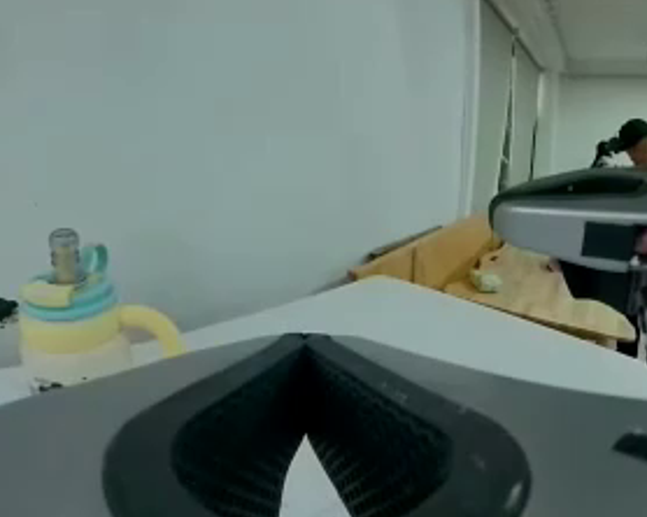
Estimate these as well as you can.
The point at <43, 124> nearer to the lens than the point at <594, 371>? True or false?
true
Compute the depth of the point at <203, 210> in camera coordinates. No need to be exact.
Roughly 67 centimetres.
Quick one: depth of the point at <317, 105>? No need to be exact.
Somewhere near 82 centimetres.
